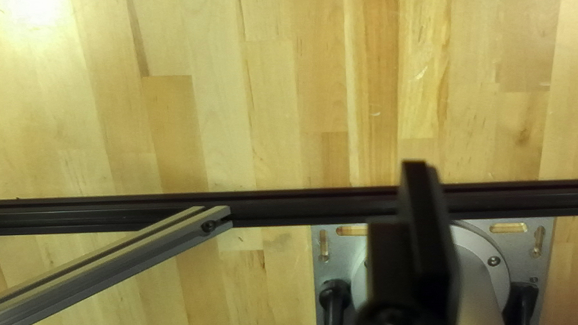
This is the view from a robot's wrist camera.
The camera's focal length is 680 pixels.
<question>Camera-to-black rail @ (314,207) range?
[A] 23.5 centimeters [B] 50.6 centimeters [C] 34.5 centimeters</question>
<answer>[B] 50.6 centimeters</answer>
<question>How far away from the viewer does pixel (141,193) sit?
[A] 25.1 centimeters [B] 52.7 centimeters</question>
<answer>[B] 52.7 centimeters</answer>
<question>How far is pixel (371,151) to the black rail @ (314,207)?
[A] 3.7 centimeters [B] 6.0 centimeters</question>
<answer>[B] 6.0 centimeters</answer>
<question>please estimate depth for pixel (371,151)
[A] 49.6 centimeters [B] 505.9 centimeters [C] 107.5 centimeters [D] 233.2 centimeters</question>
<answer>[A] 49.6 centimeters</answer>
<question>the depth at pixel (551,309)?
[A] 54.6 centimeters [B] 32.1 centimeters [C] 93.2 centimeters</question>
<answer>[A] 54.6 centimeters</answer>
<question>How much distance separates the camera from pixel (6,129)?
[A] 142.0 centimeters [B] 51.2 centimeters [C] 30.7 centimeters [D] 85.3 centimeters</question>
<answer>[B] 51.2 centimeters</answer>
